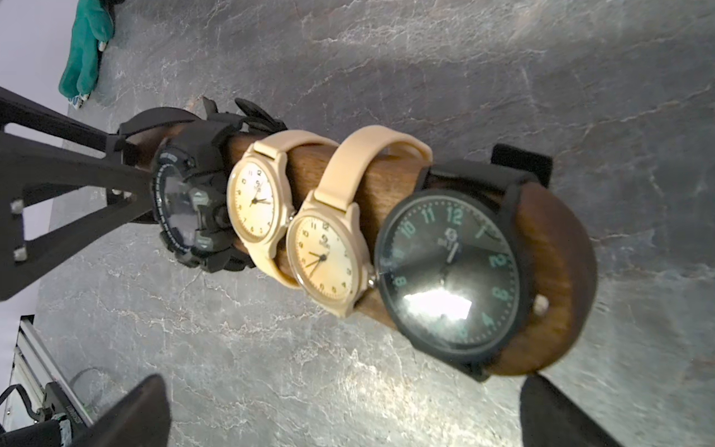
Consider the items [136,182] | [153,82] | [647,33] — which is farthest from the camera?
[153,82]

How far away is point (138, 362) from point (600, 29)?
0.438 meters

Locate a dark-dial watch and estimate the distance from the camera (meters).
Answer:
(446, 266), 0.096 meters

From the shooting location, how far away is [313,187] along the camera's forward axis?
13.0 cm

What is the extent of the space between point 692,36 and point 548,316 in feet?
0.408

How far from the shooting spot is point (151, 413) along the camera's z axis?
0.091 m

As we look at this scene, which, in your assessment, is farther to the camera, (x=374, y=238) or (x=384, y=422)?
(x=384, y=422)

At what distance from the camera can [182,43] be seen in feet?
1.194

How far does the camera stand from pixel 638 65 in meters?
0.147

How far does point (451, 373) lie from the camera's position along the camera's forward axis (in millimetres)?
188

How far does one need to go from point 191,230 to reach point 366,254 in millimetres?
86

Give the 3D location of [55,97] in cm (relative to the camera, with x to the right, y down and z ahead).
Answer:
(-52.5, -20.3, 61.0)

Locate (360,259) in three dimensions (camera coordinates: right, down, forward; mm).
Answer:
(1, 10, 116)

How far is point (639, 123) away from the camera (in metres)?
0.147

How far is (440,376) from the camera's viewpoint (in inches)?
7.51

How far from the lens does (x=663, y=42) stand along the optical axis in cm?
14.2

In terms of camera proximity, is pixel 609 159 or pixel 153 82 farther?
pixel 153 82

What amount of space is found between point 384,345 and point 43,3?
0.769 meters

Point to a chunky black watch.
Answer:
(185, 208)
